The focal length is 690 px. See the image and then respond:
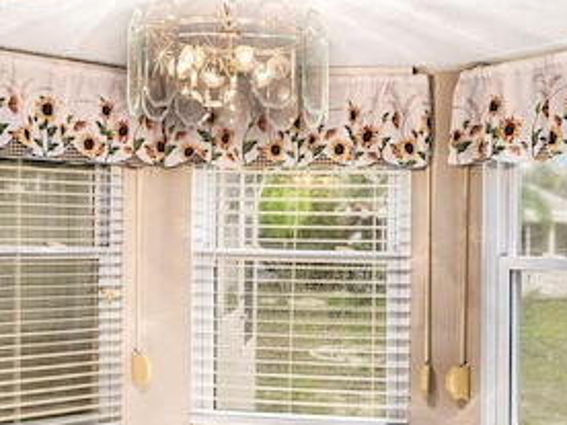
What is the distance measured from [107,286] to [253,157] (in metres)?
0.80

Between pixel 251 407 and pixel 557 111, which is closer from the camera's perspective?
pixel 557 111

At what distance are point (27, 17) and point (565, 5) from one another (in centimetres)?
165

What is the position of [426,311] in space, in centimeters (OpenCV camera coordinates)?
(56, 39, 273)

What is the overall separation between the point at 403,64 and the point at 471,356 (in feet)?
3.79

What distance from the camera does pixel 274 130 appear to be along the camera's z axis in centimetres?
268

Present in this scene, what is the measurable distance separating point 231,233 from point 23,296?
2.83 ft

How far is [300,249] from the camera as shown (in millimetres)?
2827

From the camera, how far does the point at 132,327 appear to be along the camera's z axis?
9.27 feet

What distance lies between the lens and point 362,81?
8.84 ft

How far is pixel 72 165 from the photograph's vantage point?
2.73 m

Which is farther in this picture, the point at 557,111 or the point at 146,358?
the point at 146,358

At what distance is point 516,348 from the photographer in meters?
2.61

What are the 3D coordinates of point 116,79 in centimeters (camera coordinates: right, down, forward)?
(-65, -52, 268)

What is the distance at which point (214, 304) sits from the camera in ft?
9.39

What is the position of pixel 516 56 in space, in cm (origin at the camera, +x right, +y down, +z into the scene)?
(83, -55, 251)

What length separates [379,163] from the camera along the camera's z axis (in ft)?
8.88

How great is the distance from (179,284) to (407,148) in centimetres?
107

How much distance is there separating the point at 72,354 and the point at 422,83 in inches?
68.8

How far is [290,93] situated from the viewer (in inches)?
67.8
